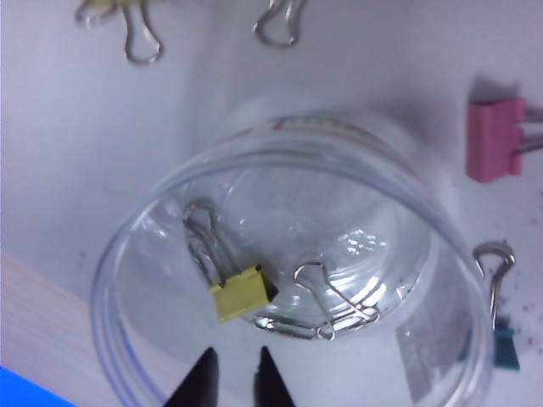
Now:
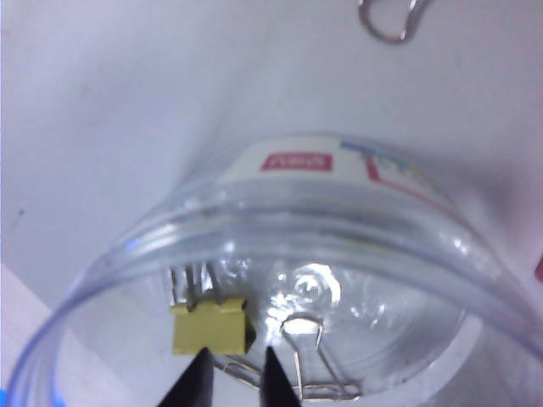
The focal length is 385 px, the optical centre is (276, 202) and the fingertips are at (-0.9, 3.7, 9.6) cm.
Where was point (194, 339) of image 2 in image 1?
[232, 306]
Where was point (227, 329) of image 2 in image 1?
[252, 289]
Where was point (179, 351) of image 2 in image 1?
[223, 319]
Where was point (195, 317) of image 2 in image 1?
[227, 290]
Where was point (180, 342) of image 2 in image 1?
[222, 312]
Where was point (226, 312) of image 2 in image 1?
[247, 276]
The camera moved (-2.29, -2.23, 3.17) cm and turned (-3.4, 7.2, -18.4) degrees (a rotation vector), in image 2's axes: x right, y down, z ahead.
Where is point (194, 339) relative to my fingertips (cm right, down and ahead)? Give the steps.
In image 1: (232, 306)
Lens distortion: small
Corrected for the turn = (232, 306) rotated by (3.4, -7.2, 18.4) degrees = (156, 258)
Shift in y = 258 - 339 = -81 px
Pixels from centre = 258 - 202 = 56 px
Depth = (focal length × move down - pixels from centre × move ahead) / shift = (385 × (-2.23) - 56 × 3.17) / (-81) = (-858.55 - 177.52) / (-81) = -1036.07 / (-81) = 12.8 cm
Right of the camera = (x - centre x) × depth / focal length = (194 - 276) × 12.8 / 385 = -2.7 cm
Down from the camera = (y - centre y) × depth / focal length = (339 - 202) × 12.8 / 385 = 4.6 cm
From the fingertips = (right, down, depth) - fingertips = (-2.7, 4.6, 12.8) - (-0.9, 3.7, 9.6) = (-1.8, 0.9, 3.2) cm
Between the fingers? no
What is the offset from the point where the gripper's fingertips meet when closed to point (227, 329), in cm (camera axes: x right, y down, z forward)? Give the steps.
In image 1: (252, 289)
Lens distortion: small
Corrected for the turn = (252, 289) rotated by (3.4, -7.2, 18.4) degrees = (181, 247)
Shift in y = 247 - 329 = -82 px
Pixels from centre = 247 - 202 = 45 px
Depth = (focal length × move down - pixels from centre × move ahead) / shift = (385 × (-2.23) - 45 × 3.17) / (-82) = (-858.55 - 142.65) / (-82) = -1001.2 / (-82) = 12.2 cm
Right of the camera = (x - centre x) × depth / focal length = (227 - 276) × 12.2 / 385 = -1.6 cm
Down from the camera = (y - centre y) × depth / focal length = (329 - 202) × 12.2 / 385 = 4.0 cm
From the fingertips = (right, down, depth) - fingertips = (-1.6, 4.0, 12.2) - (-0.9, 3.7, 9.6) = (-0.7, 0.3, 2.6) cm
Between the fingers? no
